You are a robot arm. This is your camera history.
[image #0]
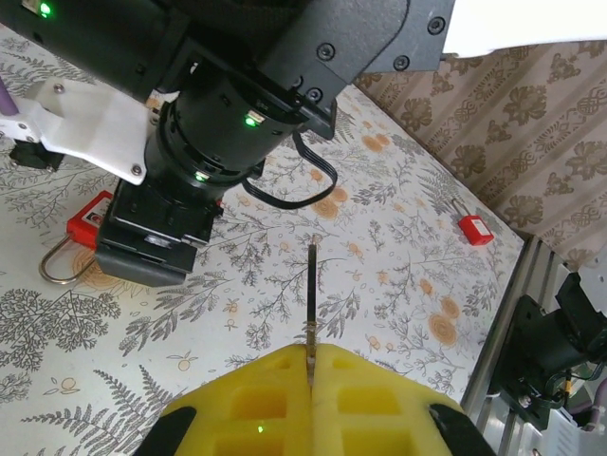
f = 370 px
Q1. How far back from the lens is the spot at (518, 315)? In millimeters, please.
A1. 499

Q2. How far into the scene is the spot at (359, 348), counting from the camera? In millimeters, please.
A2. 358

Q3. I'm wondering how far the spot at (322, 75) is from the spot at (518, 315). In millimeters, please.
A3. 489

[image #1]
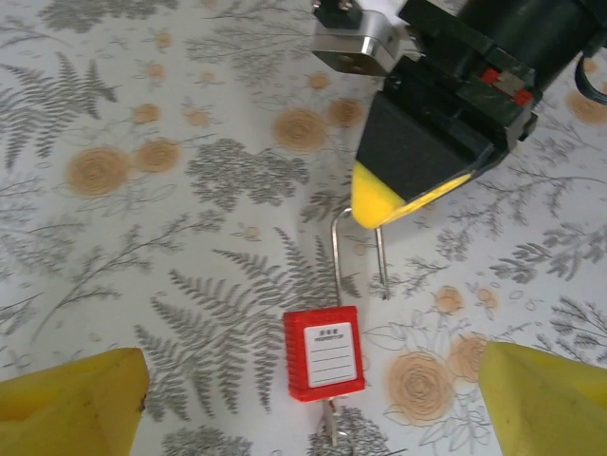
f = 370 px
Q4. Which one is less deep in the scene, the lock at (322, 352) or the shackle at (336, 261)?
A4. lock

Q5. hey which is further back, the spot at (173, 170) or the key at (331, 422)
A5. spot at (173, 170)

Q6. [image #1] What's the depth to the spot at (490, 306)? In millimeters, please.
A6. 242

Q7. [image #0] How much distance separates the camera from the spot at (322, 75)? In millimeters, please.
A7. 143

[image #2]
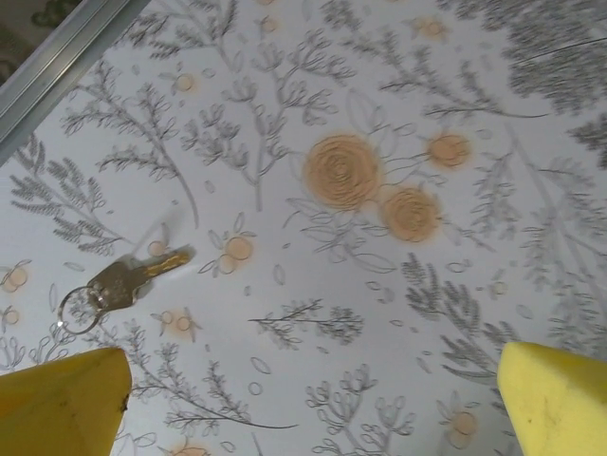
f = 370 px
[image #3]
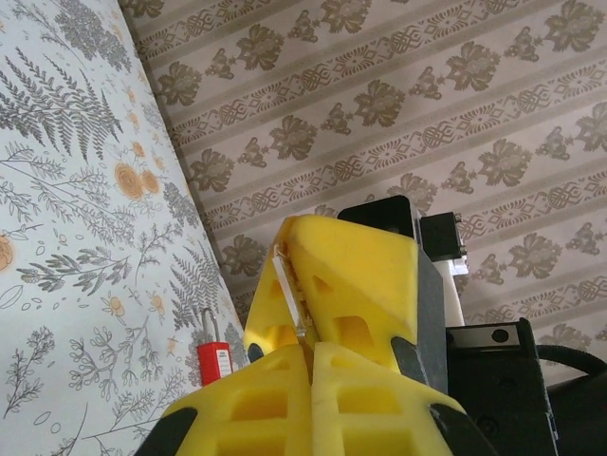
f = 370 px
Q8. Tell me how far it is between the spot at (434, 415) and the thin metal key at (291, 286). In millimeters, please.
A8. 43

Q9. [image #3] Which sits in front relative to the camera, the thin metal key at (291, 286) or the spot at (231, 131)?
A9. thin metal key at (291, 286)

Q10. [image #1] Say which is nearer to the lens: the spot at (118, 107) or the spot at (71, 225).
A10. spot at (71, 225)

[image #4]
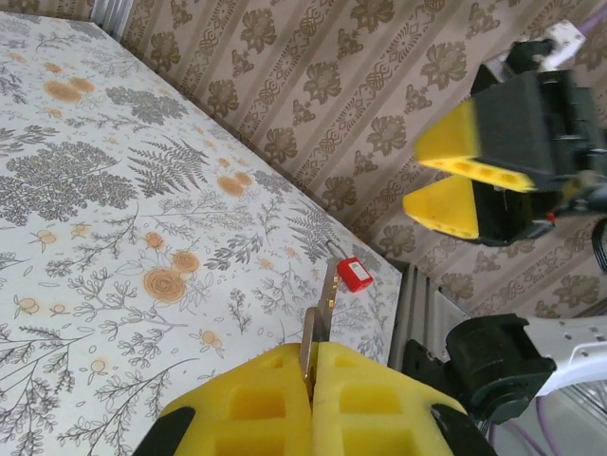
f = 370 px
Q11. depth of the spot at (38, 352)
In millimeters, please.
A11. 251

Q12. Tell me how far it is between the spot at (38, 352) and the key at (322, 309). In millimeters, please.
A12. 250

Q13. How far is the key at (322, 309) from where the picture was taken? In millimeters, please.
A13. 98

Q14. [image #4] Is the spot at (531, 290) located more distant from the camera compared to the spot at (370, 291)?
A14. Yes.

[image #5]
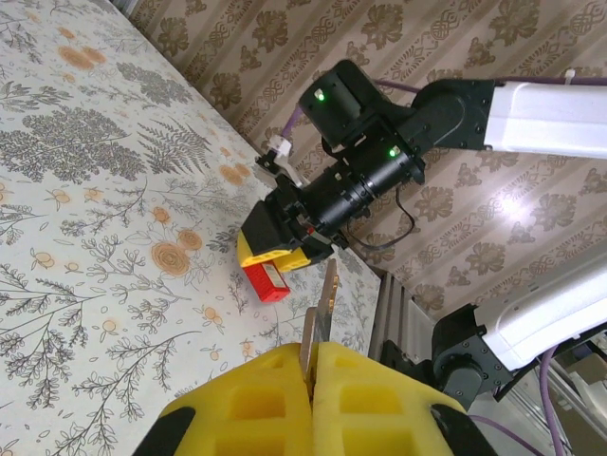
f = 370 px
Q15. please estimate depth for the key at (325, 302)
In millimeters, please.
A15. 103

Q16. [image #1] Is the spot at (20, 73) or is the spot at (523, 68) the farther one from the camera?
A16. spot at (20, 73)

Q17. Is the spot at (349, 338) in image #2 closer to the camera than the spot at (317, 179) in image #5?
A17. Yes.

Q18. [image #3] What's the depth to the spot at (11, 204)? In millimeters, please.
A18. 247

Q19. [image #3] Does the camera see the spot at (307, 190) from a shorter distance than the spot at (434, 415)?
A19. No.

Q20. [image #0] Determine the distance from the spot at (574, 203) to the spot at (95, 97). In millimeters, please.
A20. 738

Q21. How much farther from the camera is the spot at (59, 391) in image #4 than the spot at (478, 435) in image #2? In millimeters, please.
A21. 66

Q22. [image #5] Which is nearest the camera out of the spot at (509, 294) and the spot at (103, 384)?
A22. spot at (103, 384)

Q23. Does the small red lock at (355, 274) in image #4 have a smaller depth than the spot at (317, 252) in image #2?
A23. No.

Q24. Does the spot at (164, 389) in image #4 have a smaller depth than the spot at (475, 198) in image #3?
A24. Yes.

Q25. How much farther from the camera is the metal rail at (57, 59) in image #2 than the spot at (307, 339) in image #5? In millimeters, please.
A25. 119

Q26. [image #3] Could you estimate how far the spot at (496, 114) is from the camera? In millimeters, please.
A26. 513

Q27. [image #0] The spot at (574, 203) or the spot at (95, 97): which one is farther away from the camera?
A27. spot at (574, 203)

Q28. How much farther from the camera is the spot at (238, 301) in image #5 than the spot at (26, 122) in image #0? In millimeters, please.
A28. 189

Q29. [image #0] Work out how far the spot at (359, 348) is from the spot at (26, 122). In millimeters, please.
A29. 310

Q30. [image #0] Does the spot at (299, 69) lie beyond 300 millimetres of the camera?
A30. No.

